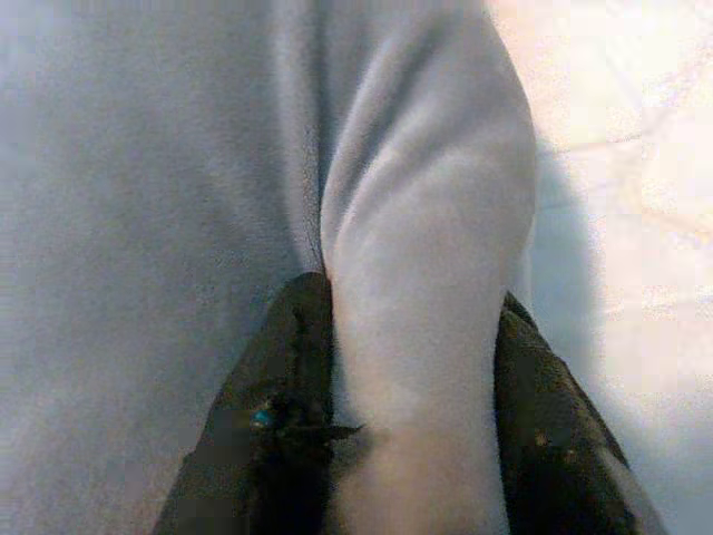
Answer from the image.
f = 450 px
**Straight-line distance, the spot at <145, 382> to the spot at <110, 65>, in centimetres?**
6.9 cm.

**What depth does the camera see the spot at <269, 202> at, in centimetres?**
10.1 cm.

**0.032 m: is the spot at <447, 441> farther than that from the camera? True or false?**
True.

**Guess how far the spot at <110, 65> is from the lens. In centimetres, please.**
9.9 cm.

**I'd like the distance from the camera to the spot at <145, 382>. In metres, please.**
0.084 m.

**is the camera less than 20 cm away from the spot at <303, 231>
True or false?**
True.

